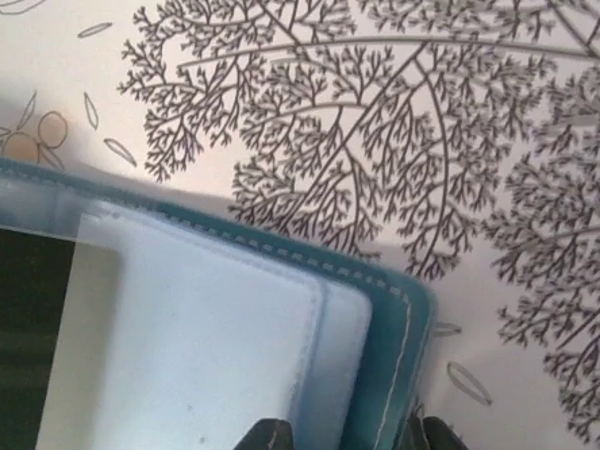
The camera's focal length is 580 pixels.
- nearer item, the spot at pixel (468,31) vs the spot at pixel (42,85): the spot at pixel (468,31)
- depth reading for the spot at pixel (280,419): 9.6 cm
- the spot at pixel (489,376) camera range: 9.1 cm
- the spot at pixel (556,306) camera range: 8.7 cm
